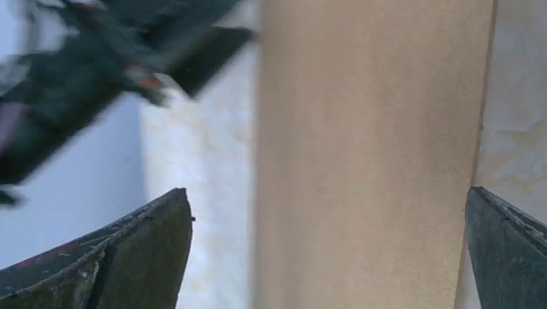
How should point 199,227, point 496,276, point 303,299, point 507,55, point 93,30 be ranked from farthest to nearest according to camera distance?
1. point 199,227
2. point 303,299
3. point 93,30
4. point 507,55
5. point 496,276

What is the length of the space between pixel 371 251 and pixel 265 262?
0.137 m

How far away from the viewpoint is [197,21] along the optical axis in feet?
1.051

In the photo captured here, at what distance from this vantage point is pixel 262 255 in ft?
1.522

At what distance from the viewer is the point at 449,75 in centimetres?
28.2

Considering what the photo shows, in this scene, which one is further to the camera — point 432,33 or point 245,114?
point 245,114

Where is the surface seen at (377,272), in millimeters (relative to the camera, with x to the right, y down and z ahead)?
(77, 86, 353)

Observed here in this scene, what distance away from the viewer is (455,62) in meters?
0.278

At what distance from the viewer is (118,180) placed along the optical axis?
2.177 feet

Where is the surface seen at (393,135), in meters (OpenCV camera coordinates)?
(0.081, -0.013, 0.322)

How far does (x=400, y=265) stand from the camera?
33.5 cm

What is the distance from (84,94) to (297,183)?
0.563 ft

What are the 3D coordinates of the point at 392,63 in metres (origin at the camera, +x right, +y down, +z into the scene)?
(0.079, -0.060, 0.313)

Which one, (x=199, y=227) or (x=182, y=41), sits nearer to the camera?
(x=182, y=41)

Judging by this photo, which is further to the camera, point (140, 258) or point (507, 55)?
point (507, 55)

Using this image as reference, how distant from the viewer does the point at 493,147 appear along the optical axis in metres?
0.270

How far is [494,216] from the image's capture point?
11.5 centimetres

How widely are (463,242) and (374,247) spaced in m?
0.074

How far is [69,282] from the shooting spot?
86mm

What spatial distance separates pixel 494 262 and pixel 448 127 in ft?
0.613

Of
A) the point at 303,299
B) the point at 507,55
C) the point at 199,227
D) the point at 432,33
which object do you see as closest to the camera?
the point at 507,55

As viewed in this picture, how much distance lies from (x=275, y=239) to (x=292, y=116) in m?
0.117

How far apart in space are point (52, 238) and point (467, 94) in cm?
53.4
